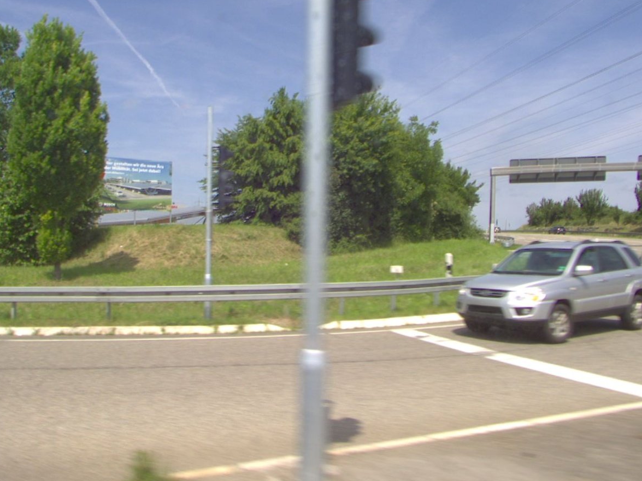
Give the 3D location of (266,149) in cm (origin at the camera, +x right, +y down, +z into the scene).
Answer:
(-297, -472, 2896)

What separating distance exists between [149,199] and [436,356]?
27415mm

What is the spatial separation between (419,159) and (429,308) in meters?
25.4

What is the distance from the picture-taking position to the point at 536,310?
9.17 meters

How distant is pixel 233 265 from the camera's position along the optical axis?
811 inches

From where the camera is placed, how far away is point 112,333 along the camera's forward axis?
10.1 m

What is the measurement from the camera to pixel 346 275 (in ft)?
62.4

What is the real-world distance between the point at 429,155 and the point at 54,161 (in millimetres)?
27445

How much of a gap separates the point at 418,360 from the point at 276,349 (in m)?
2.34

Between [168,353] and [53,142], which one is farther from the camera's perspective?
[53,142]

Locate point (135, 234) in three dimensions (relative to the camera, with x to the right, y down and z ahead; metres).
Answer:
(-7.91, -0.26, 22.20)

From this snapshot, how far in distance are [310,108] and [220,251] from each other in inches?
752

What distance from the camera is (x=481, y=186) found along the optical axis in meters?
59.6

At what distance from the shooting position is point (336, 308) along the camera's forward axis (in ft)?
48.5

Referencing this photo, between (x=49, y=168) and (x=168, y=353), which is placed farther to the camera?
(x=49, y=168)

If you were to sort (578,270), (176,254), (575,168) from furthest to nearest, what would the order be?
(575,168) > (176,254) > (578,270)

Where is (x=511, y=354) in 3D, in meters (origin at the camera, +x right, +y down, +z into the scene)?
(2.96, 1.72, 8.66)

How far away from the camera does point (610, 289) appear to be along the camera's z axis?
1034 cm

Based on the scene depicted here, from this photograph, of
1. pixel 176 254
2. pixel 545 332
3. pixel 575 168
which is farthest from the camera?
pixel 575 168

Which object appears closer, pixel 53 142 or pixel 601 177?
pixel 53 142

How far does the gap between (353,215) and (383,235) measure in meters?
6.11

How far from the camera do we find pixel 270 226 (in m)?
29.0

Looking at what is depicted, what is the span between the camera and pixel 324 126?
2900 mm
